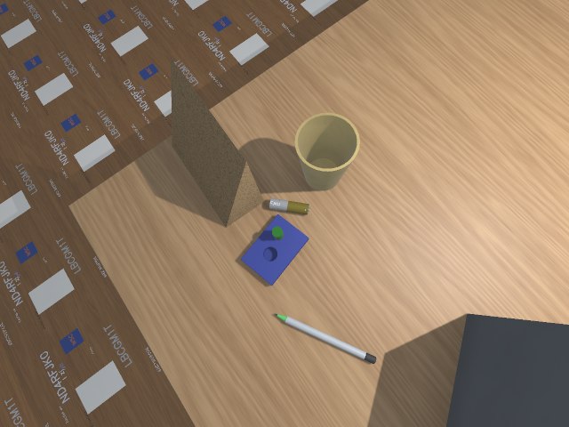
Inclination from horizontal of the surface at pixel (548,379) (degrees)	90
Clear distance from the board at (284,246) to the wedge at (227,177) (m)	0.027
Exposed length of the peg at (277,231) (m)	0.022
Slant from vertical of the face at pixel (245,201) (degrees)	0
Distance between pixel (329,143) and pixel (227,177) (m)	0.136
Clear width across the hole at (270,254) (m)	0.018
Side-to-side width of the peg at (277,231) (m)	0.013
